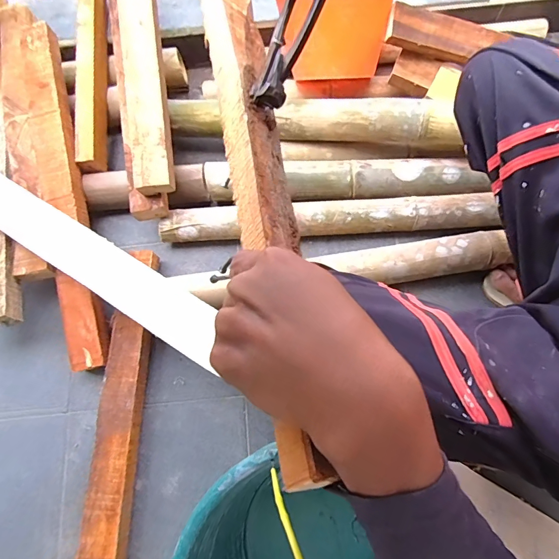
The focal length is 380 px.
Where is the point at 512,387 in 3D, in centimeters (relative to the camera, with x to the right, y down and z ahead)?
(19.0, 8.7, 30.3)

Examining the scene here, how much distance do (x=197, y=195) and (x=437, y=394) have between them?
0.542 m

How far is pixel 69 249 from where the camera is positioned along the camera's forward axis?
0.597 meters

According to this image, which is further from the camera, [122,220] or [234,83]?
[122,220]

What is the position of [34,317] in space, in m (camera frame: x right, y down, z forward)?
(-0.429, 0.068, 0.688)

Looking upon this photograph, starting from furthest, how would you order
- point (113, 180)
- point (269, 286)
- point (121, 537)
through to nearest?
1. point (113, 180)
2. point (121, 537)
3. point (269, 286)

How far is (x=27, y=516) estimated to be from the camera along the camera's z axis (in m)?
0.586

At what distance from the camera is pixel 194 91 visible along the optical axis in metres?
0.835

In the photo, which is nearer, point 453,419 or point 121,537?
point 453,419

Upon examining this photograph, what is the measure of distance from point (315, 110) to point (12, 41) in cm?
56.7

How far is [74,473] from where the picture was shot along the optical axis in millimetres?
615

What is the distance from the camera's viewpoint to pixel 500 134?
0.441 m

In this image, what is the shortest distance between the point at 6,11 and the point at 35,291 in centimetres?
52.6

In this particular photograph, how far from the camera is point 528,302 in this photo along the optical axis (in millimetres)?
427

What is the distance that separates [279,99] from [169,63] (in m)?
0.597

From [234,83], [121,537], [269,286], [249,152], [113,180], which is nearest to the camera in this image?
[269,286]

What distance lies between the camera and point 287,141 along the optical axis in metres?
0.708

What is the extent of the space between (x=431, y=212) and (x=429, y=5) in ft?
1.510

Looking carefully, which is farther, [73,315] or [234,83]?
[73,315]

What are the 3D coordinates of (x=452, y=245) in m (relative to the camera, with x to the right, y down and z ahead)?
(0.290, -0.057, 0.633)

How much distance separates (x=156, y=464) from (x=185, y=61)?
764 mm

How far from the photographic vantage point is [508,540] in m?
0.514

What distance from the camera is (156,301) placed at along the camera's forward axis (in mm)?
592
